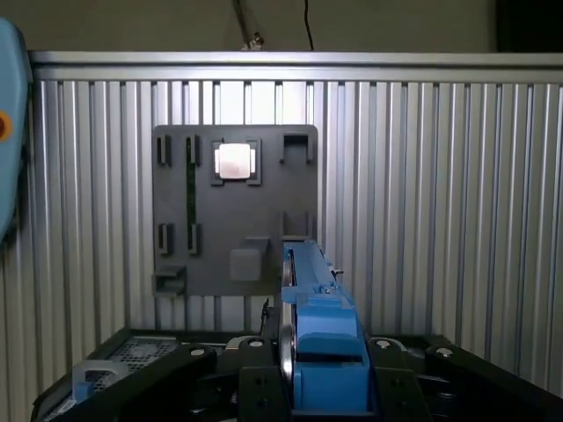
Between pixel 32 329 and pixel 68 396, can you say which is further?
pixel 32 329

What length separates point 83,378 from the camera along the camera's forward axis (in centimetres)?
29.8

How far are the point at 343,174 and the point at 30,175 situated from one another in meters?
0.407

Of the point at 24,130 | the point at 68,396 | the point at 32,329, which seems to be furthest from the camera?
the point at 32,329

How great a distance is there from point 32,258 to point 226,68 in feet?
1.162

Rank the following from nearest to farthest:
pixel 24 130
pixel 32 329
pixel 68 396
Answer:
pixel 68 396, pixel 24 130, pixel 32 329

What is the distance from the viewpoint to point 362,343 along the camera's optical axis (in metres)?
0.114

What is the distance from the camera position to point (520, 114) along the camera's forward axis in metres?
0.440

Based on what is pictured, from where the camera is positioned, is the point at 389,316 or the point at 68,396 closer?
the point at 68,396

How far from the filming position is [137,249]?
450mm

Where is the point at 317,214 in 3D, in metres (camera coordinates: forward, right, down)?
(0.442, 0.046, -0.001)

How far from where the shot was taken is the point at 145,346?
1.383 ft

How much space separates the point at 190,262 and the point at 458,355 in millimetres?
373

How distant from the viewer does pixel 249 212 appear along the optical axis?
0.441m

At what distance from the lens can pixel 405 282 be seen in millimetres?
448

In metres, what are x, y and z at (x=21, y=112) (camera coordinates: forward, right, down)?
(0.409, -0.308, -0.124)

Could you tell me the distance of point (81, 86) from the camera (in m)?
0.443

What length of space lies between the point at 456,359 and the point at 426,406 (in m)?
0.036

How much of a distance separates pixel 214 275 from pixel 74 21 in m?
1.288

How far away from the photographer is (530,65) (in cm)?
43.8

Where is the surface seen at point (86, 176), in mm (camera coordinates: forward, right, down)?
(448, -252, -51)

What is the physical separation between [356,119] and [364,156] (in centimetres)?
4.9
